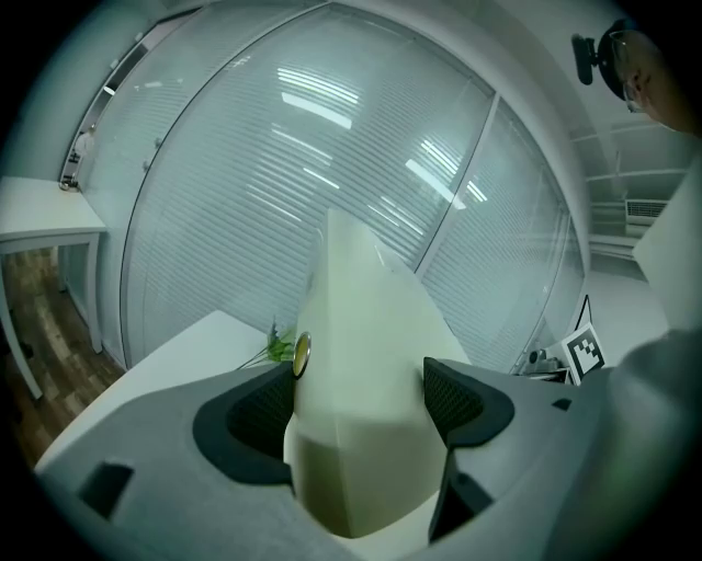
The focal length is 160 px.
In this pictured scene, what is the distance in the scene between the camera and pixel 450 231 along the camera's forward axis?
1.812 feet

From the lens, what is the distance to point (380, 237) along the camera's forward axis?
1.700 feet

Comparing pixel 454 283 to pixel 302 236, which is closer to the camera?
pixel 302 236

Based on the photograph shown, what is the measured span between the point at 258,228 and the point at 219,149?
1.042 feet

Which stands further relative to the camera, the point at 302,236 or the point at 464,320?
the point at 464,320

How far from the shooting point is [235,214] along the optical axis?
42.4cm

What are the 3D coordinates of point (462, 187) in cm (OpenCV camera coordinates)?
(42.4, -36.2, 52.8)

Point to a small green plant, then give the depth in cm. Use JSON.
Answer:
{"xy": [279, 348], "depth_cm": 37.9}

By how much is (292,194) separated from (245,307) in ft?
1.27

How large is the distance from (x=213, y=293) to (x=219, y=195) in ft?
1.04

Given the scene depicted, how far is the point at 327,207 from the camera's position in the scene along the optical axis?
47.2 cm

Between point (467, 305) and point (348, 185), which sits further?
point (467, 305)

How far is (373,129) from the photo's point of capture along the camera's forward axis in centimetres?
43.9

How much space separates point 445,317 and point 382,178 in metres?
0.57

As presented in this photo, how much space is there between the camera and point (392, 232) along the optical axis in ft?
1.71

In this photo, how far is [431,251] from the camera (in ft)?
1.81

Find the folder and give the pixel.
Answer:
(361, 361)

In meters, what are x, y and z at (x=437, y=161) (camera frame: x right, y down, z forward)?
(0.309, -0.441, 0.497)

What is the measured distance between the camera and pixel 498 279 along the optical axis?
25.15 inches
